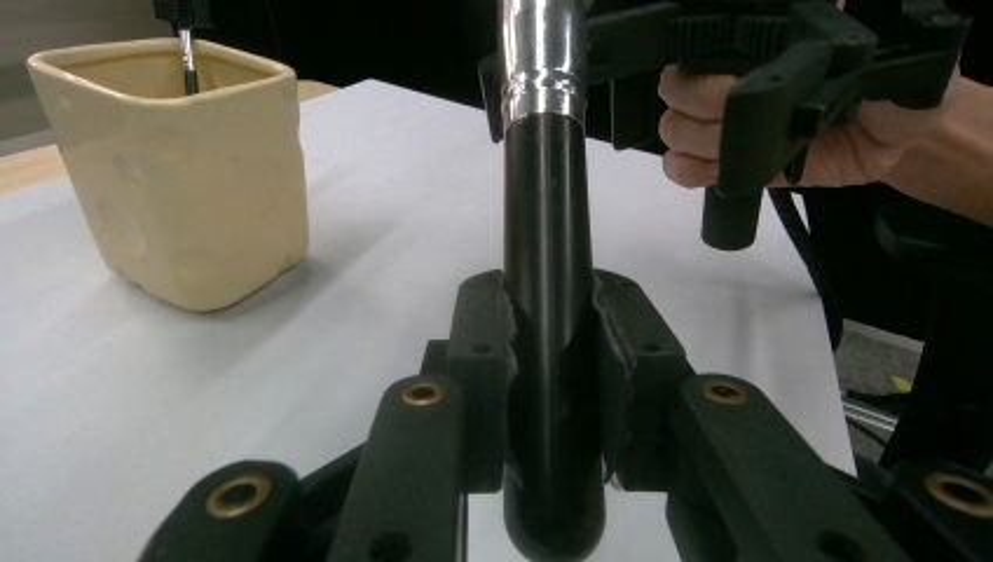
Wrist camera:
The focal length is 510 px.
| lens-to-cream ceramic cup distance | 0.22 metres |
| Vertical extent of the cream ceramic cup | 0.11 metres |
